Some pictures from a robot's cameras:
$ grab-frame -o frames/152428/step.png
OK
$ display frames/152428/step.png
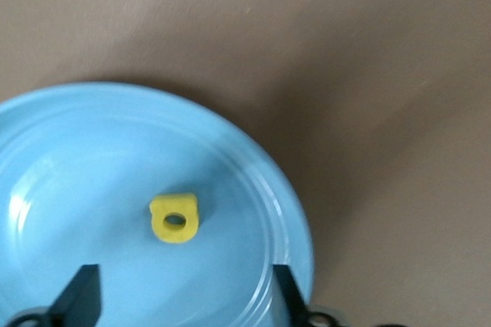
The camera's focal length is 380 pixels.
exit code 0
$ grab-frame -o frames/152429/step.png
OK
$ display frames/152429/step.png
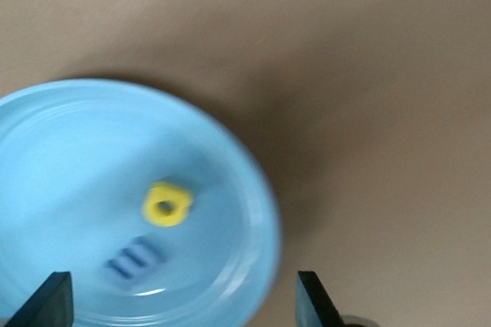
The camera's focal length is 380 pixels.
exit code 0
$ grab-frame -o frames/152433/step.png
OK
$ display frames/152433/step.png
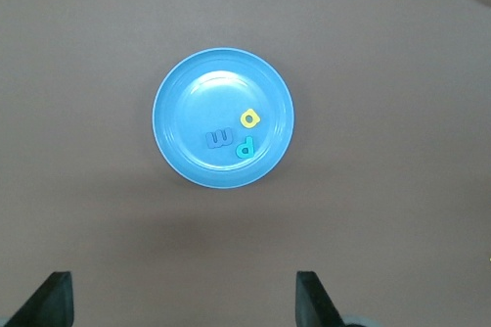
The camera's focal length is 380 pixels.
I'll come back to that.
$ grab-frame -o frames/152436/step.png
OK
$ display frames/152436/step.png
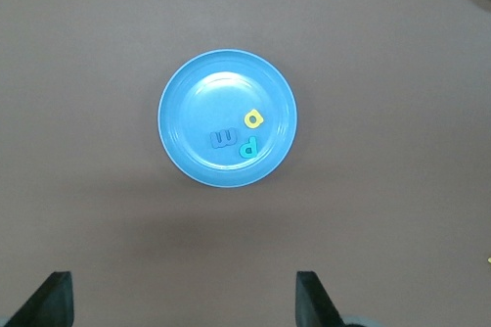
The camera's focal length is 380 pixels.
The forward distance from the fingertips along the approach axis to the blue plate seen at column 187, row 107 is 39.6 centimetres.
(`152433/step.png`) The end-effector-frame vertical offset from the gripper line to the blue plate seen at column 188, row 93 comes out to 9.0 centimetres up.
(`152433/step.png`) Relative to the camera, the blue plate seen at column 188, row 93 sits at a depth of 54.1 centimetres.
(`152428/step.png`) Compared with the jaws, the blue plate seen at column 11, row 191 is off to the left.
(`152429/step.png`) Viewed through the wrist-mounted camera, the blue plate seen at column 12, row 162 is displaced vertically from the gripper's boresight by 4.3 centimetres up.
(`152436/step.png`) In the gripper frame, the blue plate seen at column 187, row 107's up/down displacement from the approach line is 7.0 centimetres up.
